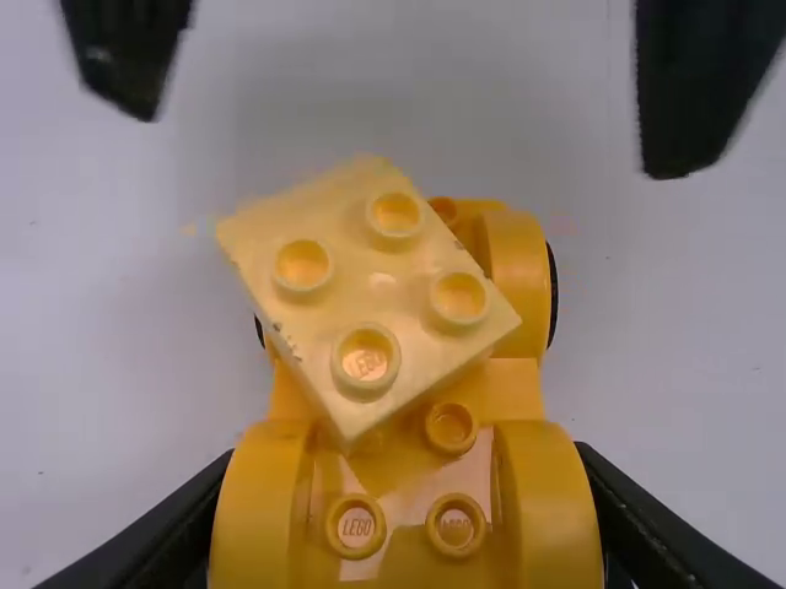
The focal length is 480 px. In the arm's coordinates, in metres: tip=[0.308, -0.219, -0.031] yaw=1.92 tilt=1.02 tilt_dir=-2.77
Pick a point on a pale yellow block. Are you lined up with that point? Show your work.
Pale yellow block: at (367, 307)
Spot straight below the gripper: (406, 473)
Gap right in the picture ≈ -0.004 m
Gap up in the picture ≈ 0.016 m
Picture right, in the arm's axes = (cos(yaw), sin(yaw)) = (cos(1.92), sin(1.92)) = (-0.342, 0.940)
Picture up, in the arm's axes = (-sin(yaw), cos(yaw)) = (-0.940, -0.342)
Move = gap right × picture right + gap up × picture up = -0.004 × (-0.342, 0.940) + 0.016 × (-0.940, -0.342) = (-0.014, -0.009) m
Goal = tip + move = (0.308, -0.219) + (-0.014, -0.009) = (0.294, -0.228) m
Distance to move = √((-0.014)² + (-0.009)²) = 0.017 m
Lined up (within 0.02 m)? 0.017 < 0.02, so yes
